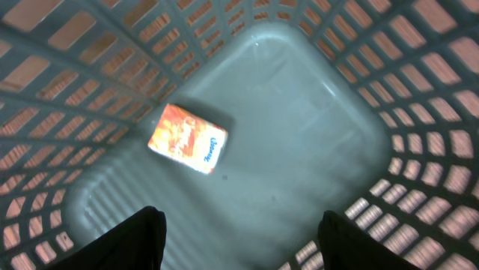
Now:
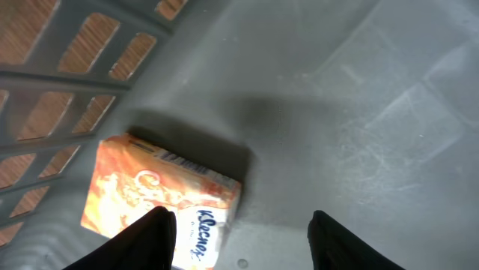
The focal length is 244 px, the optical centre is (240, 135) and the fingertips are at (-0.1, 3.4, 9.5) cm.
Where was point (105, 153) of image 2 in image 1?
[170, 109]
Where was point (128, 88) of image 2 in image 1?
[182, 84]
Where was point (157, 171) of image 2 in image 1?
[194, 117]
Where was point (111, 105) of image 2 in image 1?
[174, 89]
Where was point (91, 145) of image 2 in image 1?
[157, 109]
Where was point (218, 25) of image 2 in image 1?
[225, 63]
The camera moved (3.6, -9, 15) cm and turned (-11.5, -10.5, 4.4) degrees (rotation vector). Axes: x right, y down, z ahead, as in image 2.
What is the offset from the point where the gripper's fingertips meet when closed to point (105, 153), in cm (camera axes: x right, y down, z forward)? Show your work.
Match in image 1: (170, 109)
Lens distortion: small
Corrected for the turn = (170, 109) rotated by (11.5, 10.5, -4.4) degrees = (211, 63)
Parallax in x = 211 - 105 = 106 px
Pixels from centre = 211 - 240 = -29 px
Depth = (focal length * move right - pixels from centre * move ahead) / parallax = (244 * 3.6 - (-29) * 15) / 106 = (878.4 - (-435)) / 106 = 1313.4 / 106 = 12.4 cm
Right of the camera = (x - centre x) * depth / focal length = (105 - 240) * 12.4 / 244 = -6.9 cm
Down from the camera = (y - centre y) * depth / focal length = (153 - 135) * 12.4 / 244 = 0.9 cm
From the fingertips = (right, down, depth) - fingertips = (-6.9, 0.9, 12.4) - (-0.1, 3.4, 9.5) = (-6.8, -2.5, 2.9) cm
Between the fingers? no
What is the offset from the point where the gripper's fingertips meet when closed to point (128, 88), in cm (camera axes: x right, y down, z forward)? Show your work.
Match in image 1: (182, 84)
Lens distortion: small
Corrected for the turn = (182, 84) rotated by (11.5, 10.5, -4.4) degrees = (220, 35)
Parallax in x = 220 - 128 = 92 px
Pixels from centre = 220 - 240 = -20 px
Depth = (focal length * move right - pixels from centre * move ahead) / parallax = (244 * 3.6 - (-20) * 15) / 92 = (878.4 - (-300)) / 92 = 1178.4 / 92 = 12.8 cm
Right of the camera = (x - centre x) * depth / focal length = (128 - 240) * 12.8 / 244 = -5.9 cm
Down from the camera = (y - centre y) * depth / focal length = (88 - 135) * 12.8 / 244 = -2.5 cm
From the fingertips = (right, down, depth) - fingertips = (-5.9, -2.5, 12.8) - (-0.1, 3.4, 9.5) = (-5.8, -5.9, 3.3) cm
Between the fingers? no
